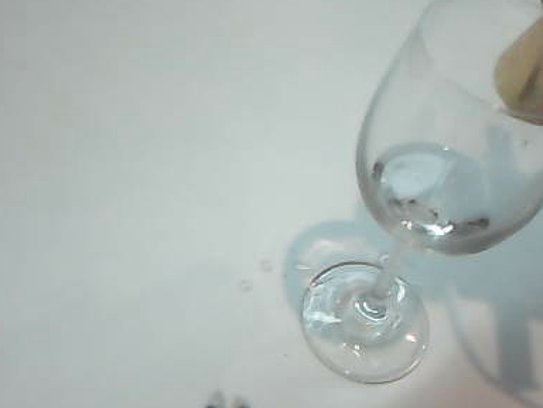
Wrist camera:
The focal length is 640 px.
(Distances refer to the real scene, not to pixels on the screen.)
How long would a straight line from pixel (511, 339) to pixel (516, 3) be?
21.7 centimeters.
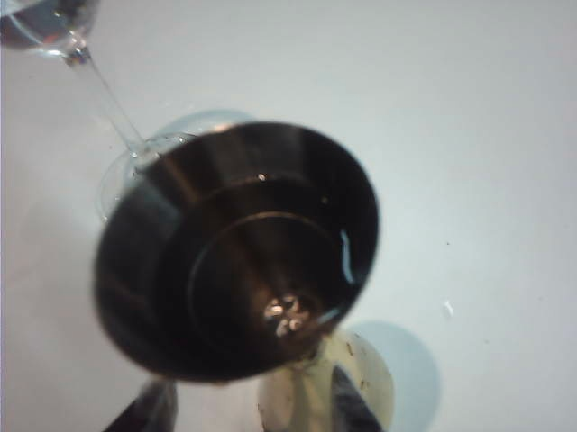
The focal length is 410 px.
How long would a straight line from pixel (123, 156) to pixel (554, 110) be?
24.7 centimeters.
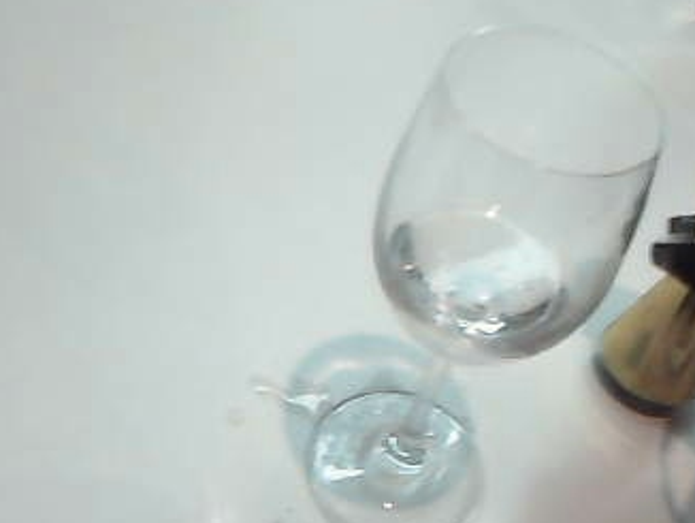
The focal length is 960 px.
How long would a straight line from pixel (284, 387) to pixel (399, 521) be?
7.6 centimeters.
